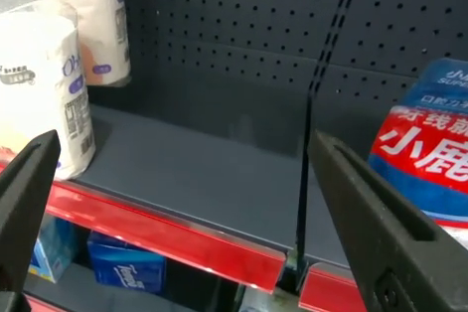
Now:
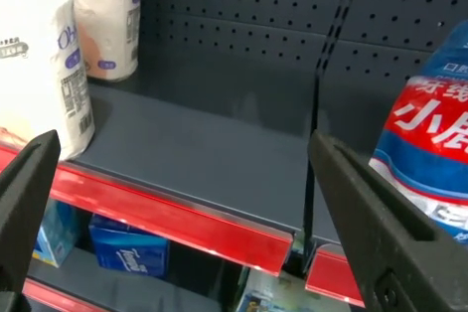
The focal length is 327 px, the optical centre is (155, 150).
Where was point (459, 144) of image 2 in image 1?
[439, 169]
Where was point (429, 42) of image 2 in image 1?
[414, 68]
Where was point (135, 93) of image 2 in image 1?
[135, 114]
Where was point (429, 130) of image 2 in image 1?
[412, 155]
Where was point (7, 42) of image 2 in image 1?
[15, 70]
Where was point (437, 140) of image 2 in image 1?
[420, 165]
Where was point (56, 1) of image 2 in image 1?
[61, 32]
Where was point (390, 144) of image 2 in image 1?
[377, 167]
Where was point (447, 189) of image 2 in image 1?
[431, 210]
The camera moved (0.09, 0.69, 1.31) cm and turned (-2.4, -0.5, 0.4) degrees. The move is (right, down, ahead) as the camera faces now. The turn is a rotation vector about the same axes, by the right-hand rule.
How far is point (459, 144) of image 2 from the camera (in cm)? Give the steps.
In image 1: (439, 169)
Lens distortion: small
With the camera's turn undone = (439, 169) rotated by (2.4, 0.5, -0.4) degrees = (444, 153)
Parallax in x = 444 - 459 = -15 px
Pixels from centre = 444 - 155 = 289 px
Depth = (focal length · move right - pixels from centre · move ahead) / parallax = (327 · 0.09 - 289 · 1.31) / (-15) = (29.43 - 378.59) / (-15) = -349.16 / (-15) = 23.3 cm
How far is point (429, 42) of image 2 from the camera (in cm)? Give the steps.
In image 1: (414, 68)
Lens distortion: small
With the camera's turn undone = (414, 68) rotated by (2.4, 0.5, -0.4) degrees = (421, 51)
Parallax in y = 51 - 42 = 9 px, too small to triangulate
Estimated depth ≈ 40.4 cm
